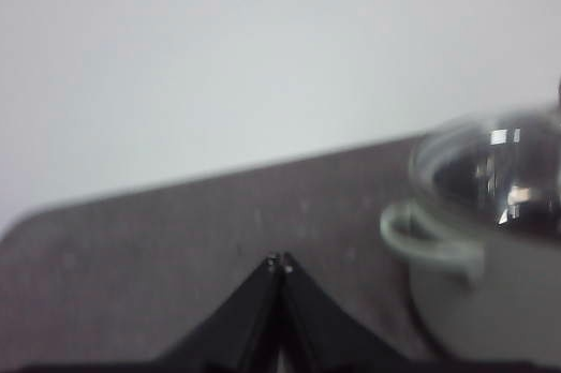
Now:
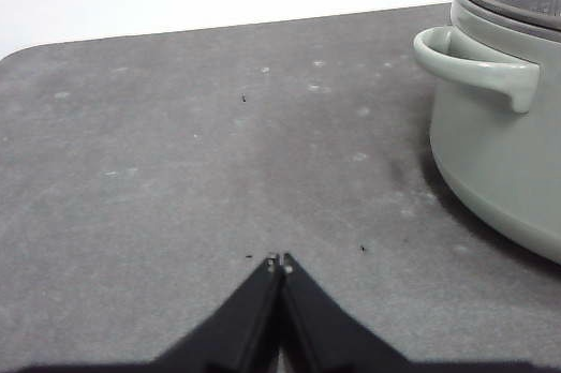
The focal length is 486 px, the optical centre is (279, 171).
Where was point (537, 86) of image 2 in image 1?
[485, 265]
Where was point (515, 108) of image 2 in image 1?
[470, 286]
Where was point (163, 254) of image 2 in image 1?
out of view
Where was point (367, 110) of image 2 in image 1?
[353, 254]
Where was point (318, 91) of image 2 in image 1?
[306, 237]
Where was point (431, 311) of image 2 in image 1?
out of view
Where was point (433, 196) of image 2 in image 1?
[422, 344]
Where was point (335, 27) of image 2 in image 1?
[316, 167]
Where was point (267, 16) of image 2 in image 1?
[254, 160]
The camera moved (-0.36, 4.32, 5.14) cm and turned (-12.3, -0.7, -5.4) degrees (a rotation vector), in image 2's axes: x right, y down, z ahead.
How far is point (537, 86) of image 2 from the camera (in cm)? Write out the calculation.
Match in image 1: (485, 265)
Lens distortion: small
Without the rotation = (485, 265) rotated by (12.3, 0.7, 5.4) degrees = (483, 179)
Disparity in y = 179 - 86 = 93 px
Pixels from centre = 179 - 171 = 8 px
Depth = (focal length * move down - pixels from centre * move ahead) / disparity = (486 * 4.32 - 8 * 5.14) / 93 = (2099.52 - 41.12) / 93 = 2058.4 / 93 = 22.1 cm
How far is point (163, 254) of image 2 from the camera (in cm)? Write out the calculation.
Match in image 1: out of view, so can't triangulate
Estimated depth ≈ 32.3 cm
